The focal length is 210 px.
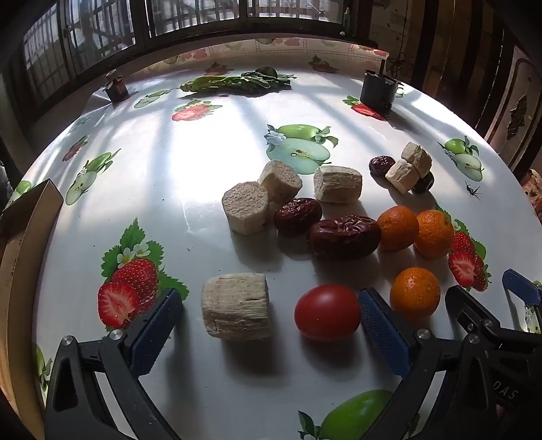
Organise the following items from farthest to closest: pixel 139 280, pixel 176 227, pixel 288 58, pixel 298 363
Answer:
pixel 288 58
pixel 176 227
pixel 139 280
pixel 298 363

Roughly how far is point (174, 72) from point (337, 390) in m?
0.671

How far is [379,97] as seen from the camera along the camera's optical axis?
24.5cm

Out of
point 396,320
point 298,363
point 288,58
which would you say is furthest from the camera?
point 288,58

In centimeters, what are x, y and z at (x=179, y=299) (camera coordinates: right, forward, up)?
(-5.1, 10.5, -4.0)

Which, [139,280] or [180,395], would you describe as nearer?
[180,395]

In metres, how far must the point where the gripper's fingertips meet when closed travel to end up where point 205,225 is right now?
0.058

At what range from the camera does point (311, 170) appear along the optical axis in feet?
0.562

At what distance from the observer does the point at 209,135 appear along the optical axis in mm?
206

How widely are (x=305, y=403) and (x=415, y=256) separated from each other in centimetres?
12.0

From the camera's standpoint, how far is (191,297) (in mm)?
111

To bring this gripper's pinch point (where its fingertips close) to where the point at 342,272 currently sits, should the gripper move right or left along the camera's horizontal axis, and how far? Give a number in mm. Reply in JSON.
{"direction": "right", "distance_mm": 44}

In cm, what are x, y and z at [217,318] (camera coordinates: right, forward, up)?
(-2.2, 8.0, -3.8)

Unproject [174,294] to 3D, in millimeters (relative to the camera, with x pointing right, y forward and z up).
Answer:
(-51, 100, -36)

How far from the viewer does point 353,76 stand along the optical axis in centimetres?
38.7

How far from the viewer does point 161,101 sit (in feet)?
0.982

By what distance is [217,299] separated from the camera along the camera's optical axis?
8.3cm

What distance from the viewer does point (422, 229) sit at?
11.3cm

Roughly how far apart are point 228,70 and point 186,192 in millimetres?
427

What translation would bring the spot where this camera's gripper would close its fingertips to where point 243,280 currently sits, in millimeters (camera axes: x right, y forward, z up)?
(-12, -41, 12)

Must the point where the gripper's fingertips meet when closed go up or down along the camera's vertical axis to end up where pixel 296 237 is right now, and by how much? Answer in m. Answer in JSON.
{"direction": "up", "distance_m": 0.029}

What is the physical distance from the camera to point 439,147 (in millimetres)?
217

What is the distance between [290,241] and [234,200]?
43mm

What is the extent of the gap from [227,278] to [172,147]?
17.4 cm

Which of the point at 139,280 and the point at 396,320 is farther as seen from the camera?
the point at 139,280

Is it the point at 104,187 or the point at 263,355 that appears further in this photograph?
the point at 104,187

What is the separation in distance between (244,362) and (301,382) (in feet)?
0.103
